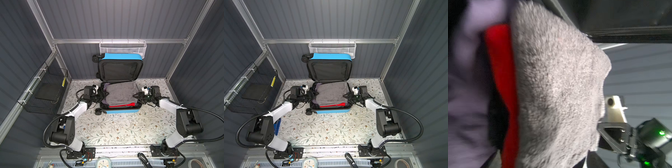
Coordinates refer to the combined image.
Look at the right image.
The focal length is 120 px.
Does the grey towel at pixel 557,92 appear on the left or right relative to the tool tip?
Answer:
Right for the grey towel at pixel 557,92.
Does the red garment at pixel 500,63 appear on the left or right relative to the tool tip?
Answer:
Left for the red garment at pixel 500,63.
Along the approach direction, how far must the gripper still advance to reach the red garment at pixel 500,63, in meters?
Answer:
0.052 m ahead.
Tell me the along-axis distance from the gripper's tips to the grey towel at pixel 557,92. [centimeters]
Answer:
It's 4.7 cm.
